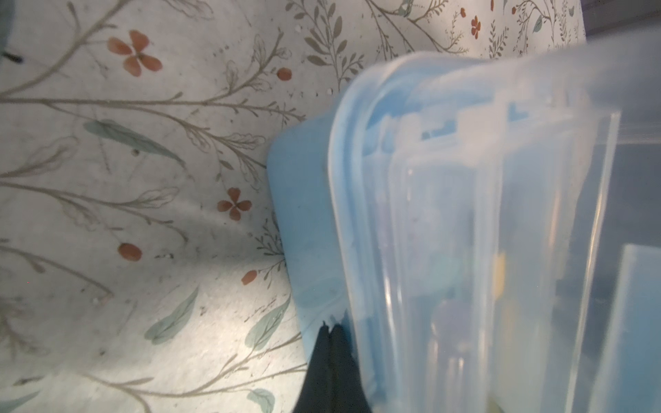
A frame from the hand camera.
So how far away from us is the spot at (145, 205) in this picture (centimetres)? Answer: 9 cm.
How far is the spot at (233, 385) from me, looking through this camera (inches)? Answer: 5 in.
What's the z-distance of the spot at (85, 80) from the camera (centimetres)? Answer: 8 cm.
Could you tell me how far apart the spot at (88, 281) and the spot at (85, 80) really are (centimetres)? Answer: 7 cm.
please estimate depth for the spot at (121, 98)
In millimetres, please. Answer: 84 mm.
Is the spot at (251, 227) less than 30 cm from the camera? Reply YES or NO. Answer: YES.
